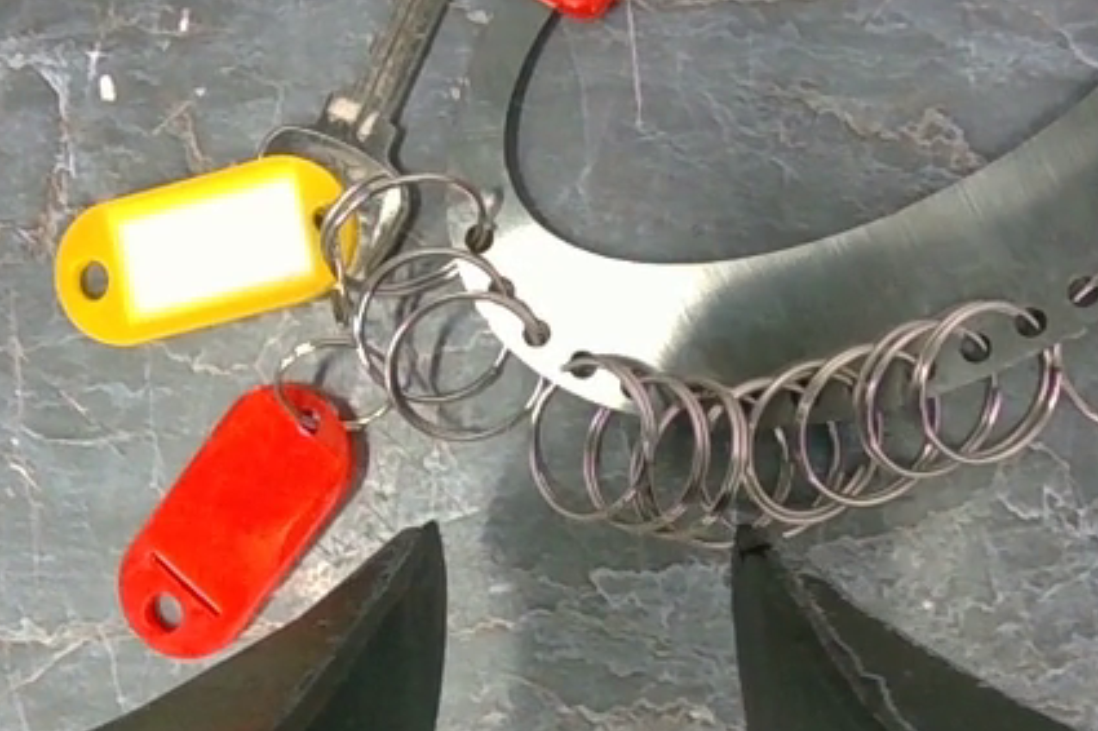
Were the red-headed key at (244, 512) exchanged with an item placed at the very middle of the picture, in which direction, left or right, would the red-headed key at (244, 512) be carried?
right
If this photo were rotated 360 degrees, which side would the red-headed key at (244, 512) be on, right or left?
left
Does the yellow-headed key at (189, 254) come after or before the image centre in a right-to-left scan?
after
